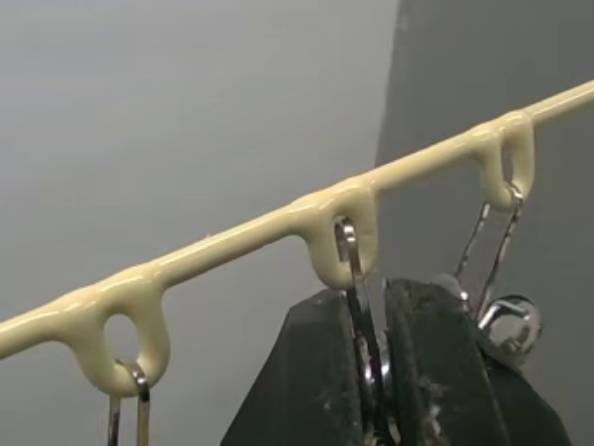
In camera coordinates, the point at (366,361) has a depth of 88 millimeters.
A straight line from the point at (366,361) to the point at (310,23) would be 856 millimeters long.
The distance between the lens and the point at (429,23) is 881 millimeters.
The point at (399,302) appears at a camera distance of 90 millimeters.
Of the point at (413,171) and the point at (396,21), the camera is closer to the point at (413,171).
Between the point at (262,225) and the point at (310,23), the one closer to the camera is the point at (262,225).
A straight line from the point at (413,171) to the point at (429,23) would be 822 millimeters long.
As the crow flies, the point at (396,21) to the point at (399,302) is 883 millimeters.
